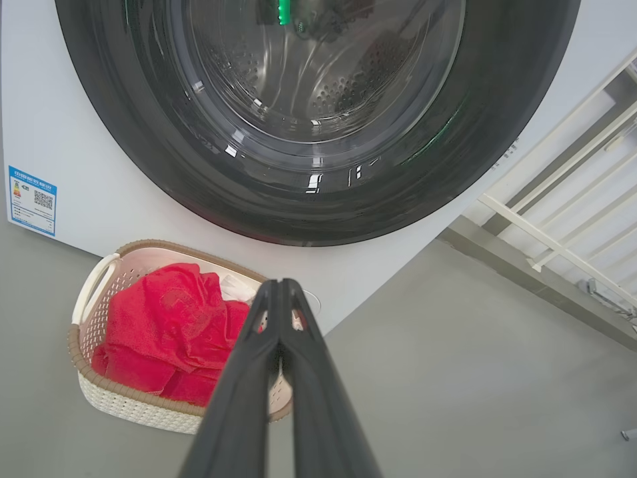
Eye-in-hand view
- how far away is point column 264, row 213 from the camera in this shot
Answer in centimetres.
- 42.6 cm
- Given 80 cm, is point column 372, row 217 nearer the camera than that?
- yes
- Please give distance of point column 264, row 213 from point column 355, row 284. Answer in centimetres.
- 23.0 cm
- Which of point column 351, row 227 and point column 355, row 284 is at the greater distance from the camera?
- point column 355, row 284
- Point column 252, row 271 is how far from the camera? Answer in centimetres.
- 53.7 cm
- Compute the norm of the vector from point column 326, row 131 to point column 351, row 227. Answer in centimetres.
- 12.9 cm
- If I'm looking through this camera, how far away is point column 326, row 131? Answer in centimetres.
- 42.6 cm
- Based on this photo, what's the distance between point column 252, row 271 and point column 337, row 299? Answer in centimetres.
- 16.6 cm
